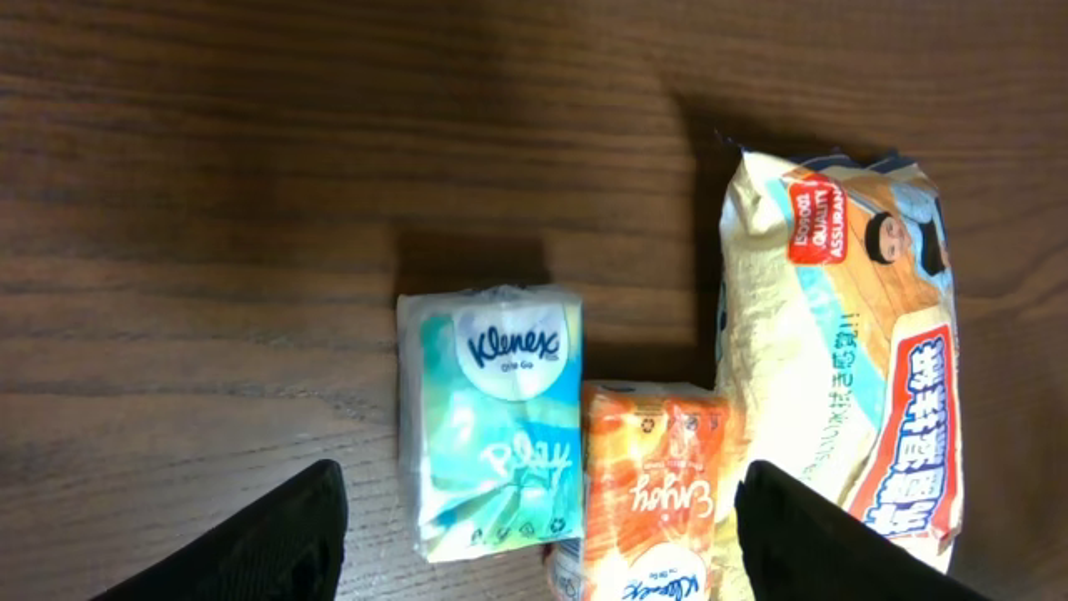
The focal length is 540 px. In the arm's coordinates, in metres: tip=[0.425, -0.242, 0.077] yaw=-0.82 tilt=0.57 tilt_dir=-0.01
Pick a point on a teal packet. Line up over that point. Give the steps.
Teal packet: at (491, 341)
Where the gripper would land: (453, 420)
Gap right in the image ≈ 0.011 m
Gap up in the image ≈ 0.020 m
Image right, in the arm's axes = (cos(yaw), sin(yaw)) = (cos(-0.82), sin(-0.82)) = (0.682, -0.731)
Image up, in the arm's axes = (-sin(yaw), cos(yaw)) = (0.731, 0.682)
Move = gap right × image right + gap up × image up = 0.011 × (0.682, -0.731) + 0.020 × (0.731, 0.682) = (0.022, 0.006) m
New position = tip + move = (0.425, -0.242) + (0.022, 0.006) = (0.447, -0.236) m
Length of the move = √(0.022² + 0.006²) = 0.023 m
Lined up before the move (within 0.02 m)? 0.023 ≥ 0.02, so no
